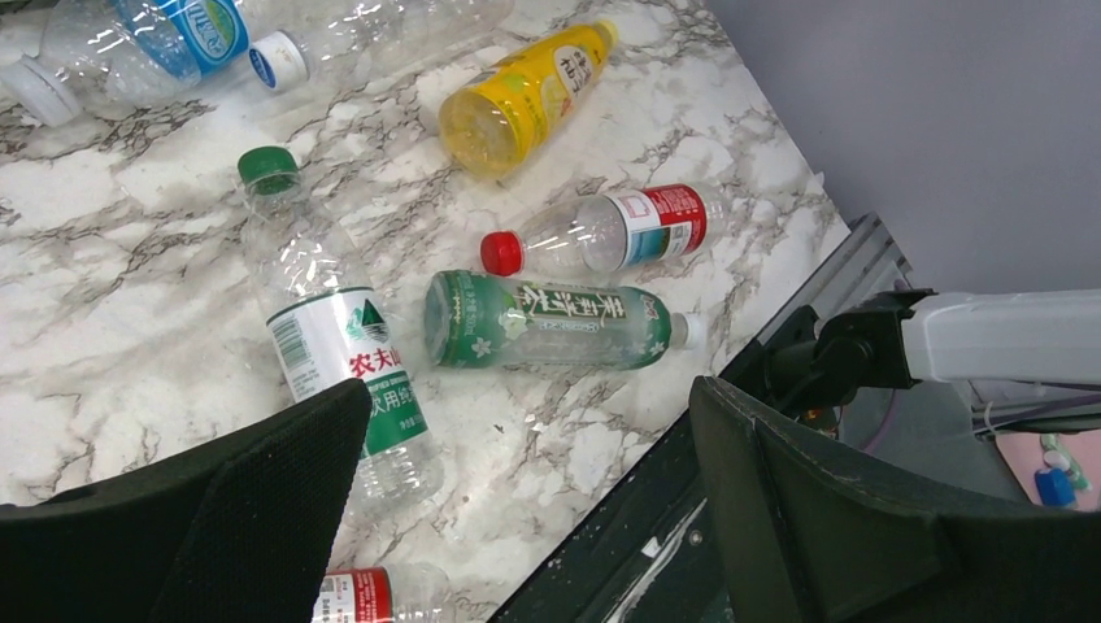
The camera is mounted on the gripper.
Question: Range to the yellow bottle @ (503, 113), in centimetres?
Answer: 38.4

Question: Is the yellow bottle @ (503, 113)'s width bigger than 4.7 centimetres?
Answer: Yes.

